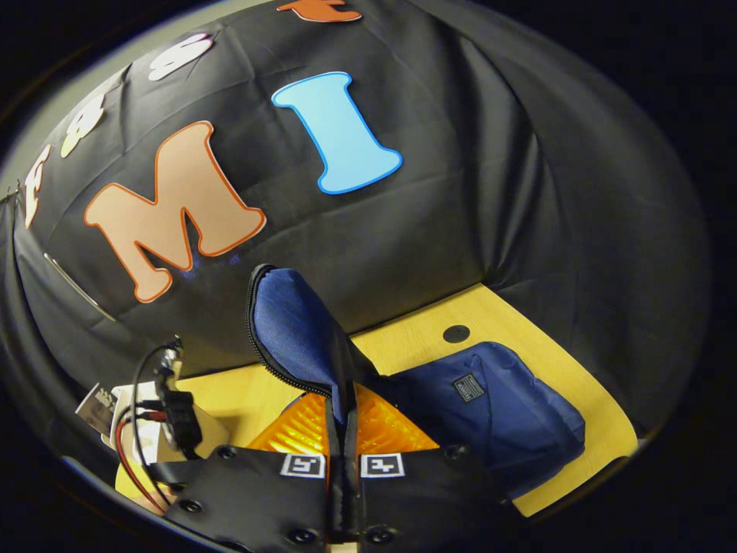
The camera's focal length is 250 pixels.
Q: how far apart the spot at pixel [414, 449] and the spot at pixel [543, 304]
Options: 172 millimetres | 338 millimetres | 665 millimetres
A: 665 millimetres
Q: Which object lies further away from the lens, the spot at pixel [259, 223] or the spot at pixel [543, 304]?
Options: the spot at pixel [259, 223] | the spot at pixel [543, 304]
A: the spot at pixel [543, 304]
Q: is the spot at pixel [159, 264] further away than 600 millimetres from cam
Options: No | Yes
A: No
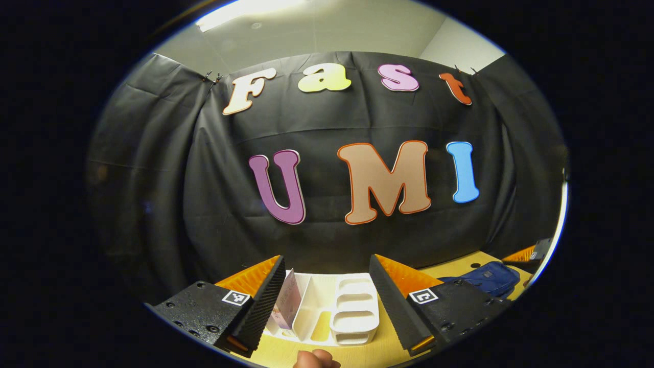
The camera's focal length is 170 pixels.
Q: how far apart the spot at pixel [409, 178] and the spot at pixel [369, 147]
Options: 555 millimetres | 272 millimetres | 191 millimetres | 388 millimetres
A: 191 millimetres
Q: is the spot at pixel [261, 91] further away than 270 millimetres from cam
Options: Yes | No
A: Yes
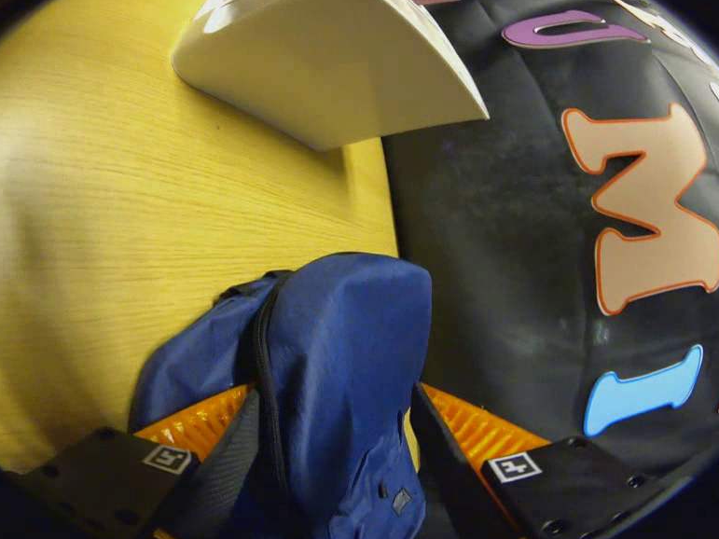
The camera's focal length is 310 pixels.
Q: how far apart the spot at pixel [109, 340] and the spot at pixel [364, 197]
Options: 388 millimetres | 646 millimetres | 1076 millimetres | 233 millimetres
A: 388 millimetres
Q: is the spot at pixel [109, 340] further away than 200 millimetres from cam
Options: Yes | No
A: No
